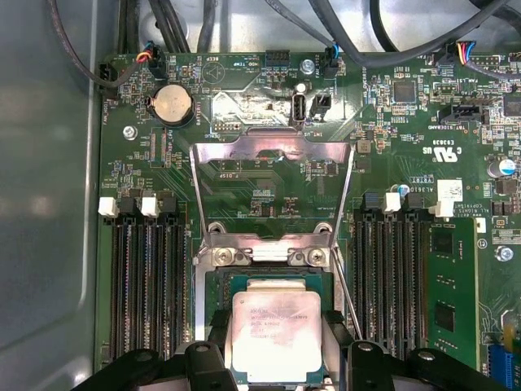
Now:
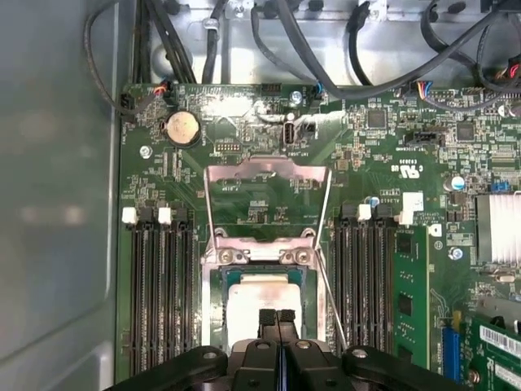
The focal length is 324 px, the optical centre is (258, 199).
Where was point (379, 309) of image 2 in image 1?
[410, 321]
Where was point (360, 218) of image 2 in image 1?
[387, 210]
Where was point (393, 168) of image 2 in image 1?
[425, 150]
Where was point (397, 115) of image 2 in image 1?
[430, 86]
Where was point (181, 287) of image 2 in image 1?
[171, 292]
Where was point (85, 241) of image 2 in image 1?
[50, 237]
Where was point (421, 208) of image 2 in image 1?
[460, 199]
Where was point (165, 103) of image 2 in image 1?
[153, 76]
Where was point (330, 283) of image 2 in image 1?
[349, 289]
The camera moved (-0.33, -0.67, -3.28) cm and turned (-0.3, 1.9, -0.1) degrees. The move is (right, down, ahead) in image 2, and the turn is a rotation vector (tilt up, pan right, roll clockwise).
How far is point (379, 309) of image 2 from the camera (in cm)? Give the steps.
Match in image 1: (410, 321)
Lens distortion: small
With the camera's turn undone = (410, 321) rotated by (0.3, -1.9, 0.1) degrees = (397, 318)
Shift in x = 397 - 379 = 18 px
Pixels from centre = 397 - 258 = 139 px
Depth = (focal length * move right - pixels from centre * move ahead) / shift = (324 * (-0.33) - 139 * (-3.28)) / 18 = (-106.92 - (-455.92)) / 18 = 349 / 18 = 19.4 cm
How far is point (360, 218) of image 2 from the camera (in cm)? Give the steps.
Match in image 1: (387, 210)
Lens distortion: small
With the camera's turn undone = (387, 210) rotated by (0.3, -1.9, 0.1) degrees = (375, 208)
Shift in x = 375 - 360 = 15 px
Pixels from centre = 375 - 258 = 117 px
Depth = (focal length * move right - pixels from centre * move ahead) / shift = (324 * (-0.33) - 117 * (-3.28)) / 15 = (-106.92 - (-383.76)) / 15 = 276.84 / 15 = 18.5 cm
